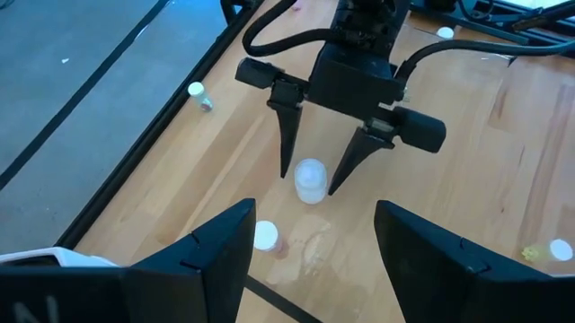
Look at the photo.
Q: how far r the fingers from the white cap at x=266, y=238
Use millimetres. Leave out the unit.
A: 163
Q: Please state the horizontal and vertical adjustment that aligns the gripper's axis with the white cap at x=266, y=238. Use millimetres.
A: 32 left, then 97 down
